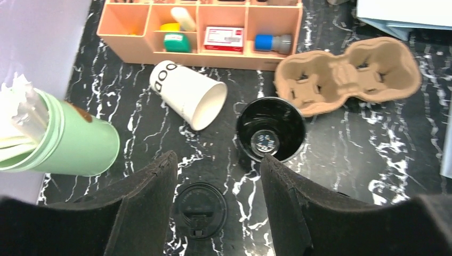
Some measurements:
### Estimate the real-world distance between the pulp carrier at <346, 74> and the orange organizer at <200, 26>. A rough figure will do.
Approximately 25 centimeters

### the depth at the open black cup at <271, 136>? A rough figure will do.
Approximately 39 centimeters

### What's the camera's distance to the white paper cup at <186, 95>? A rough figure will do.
Approximately 34 centimeters

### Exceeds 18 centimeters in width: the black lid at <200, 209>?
No

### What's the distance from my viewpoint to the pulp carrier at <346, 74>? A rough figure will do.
Approximately 36 centimeters

